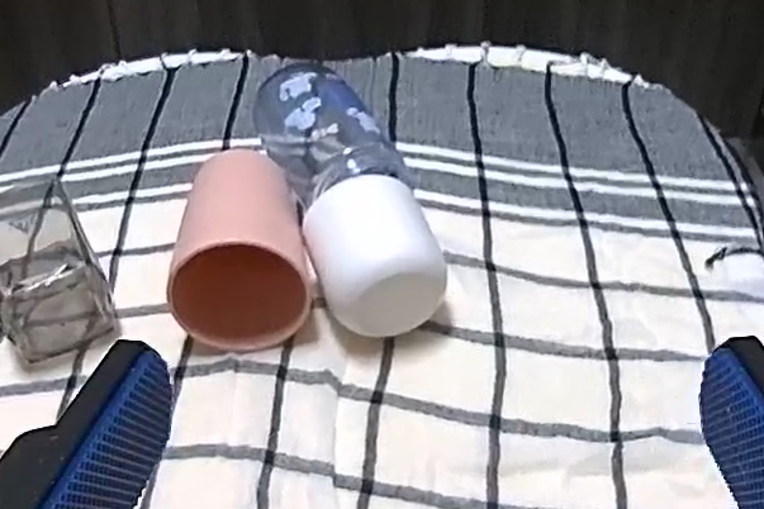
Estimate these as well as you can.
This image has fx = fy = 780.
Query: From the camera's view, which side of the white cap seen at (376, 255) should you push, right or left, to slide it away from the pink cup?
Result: left
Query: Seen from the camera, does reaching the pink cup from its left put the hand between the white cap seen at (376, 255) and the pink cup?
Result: no
